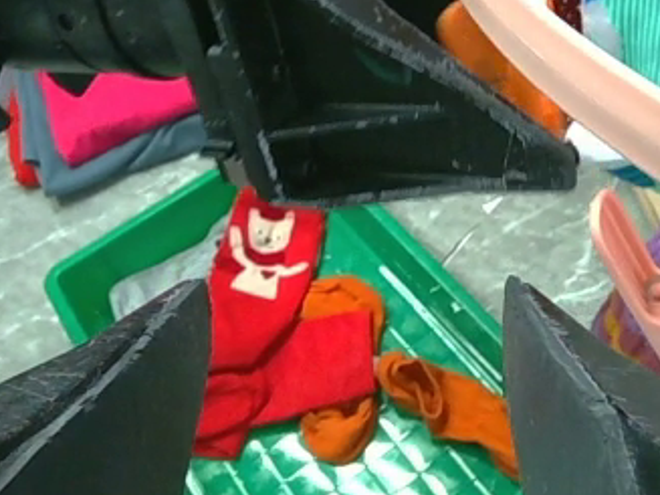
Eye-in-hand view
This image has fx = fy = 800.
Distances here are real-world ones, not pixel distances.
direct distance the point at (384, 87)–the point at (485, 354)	0.40 m
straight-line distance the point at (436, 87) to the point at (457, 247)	0.46 m
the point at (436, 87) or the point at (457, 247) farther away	The point at (457, 247)
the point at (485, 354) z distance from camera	0.57 m
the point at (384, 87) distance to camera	0.20 m
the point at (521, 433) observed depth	0.12 m
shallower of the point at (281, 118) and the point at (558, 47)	The point at (558, 47)
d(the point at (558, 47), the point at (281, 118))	0.09 m
